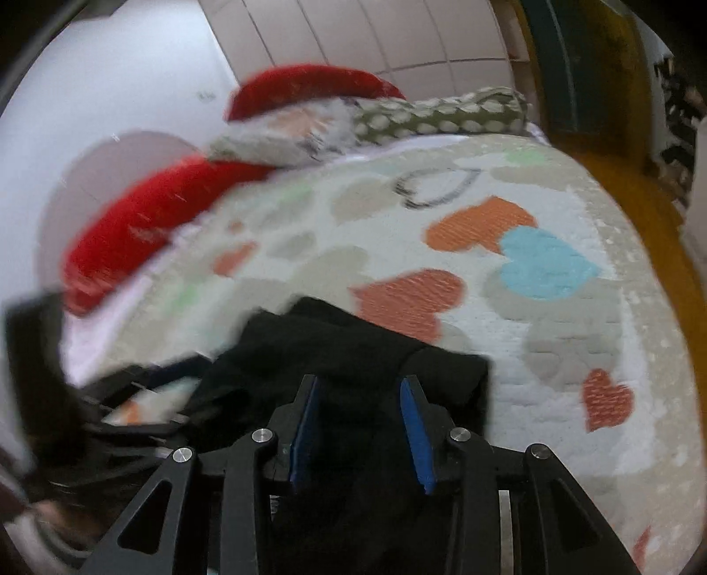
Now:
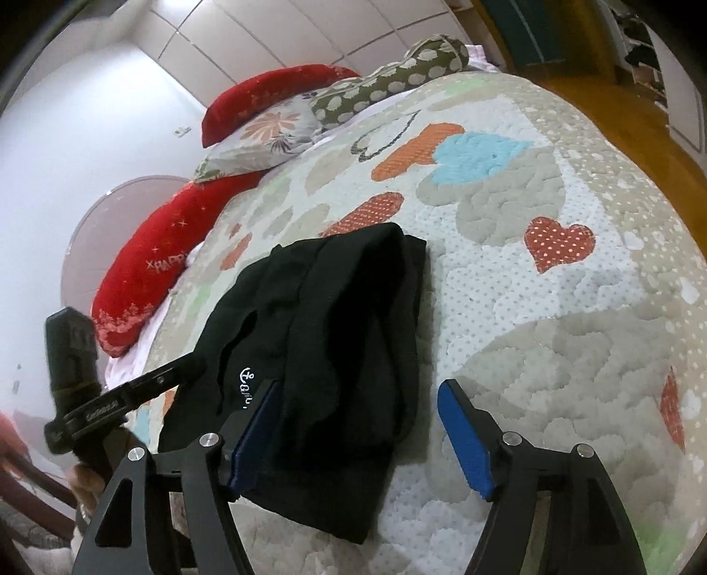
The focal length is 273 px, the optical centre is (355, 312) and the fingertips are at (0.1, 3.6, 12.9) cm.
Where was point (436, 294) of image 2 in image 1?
[495, 430]
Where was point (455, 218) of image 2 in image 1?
[524, 343]
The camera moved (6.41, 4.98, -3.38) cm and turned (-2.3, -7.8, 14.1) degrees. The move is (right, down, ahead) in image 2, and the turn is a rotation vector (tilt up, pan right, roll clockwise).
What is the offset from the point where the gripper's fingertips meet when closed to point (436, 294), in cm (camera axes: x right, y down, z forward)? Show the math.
In image 1: (495, 430)
Lens distortion: too large to triangulate
Depth ≈ 15.4 cm
Right of the camera = (x - centre x) × depth / focal length = (436 - 355) × 15.4 / 273 = 4.6 cm
Down from the camera = (y - centre y) × depth / focal length = (294 - 312) × 15.4 / 273 = -1.0 cm
From the fingertips = (right, down, depth) - fingertips = (4.6, -1.0, 15.4) - (0.1, 3.6, 12.9) = (4.5, -4.6, 2.5) cm
Between the fingers? no
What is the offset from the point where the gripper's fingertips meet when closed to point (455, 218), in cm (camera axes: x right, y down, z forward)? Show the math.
In image 1: (524, 343)
Lens distortion: too large to triangulate
Depth ≈ 17.4 cm
Right of the camera ≈ 7.0 cm
Down from the camera ≈ -6.6 cm
From the fingertips = (right, down, depth) - fingertips = (7.0, -6.6, 17.4) - (0.1, 3.6, 12.9) = (6.9, -10.2, 4.5) cm
Between the fingers? no
